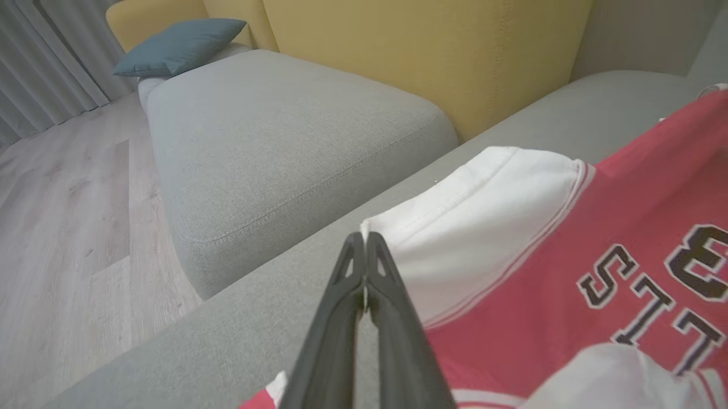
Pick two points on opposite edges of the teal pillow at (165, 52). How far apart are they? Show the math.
Real size ≈ 66.0 cm
Edges: (114, 72), (246, 22)
Apparent size = √((246 - 114)² + (72 - 22)²) = 141 px
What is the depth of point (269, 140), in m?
0.51
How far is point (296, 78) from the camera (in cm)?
75.9
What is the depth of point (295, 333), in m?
0.23
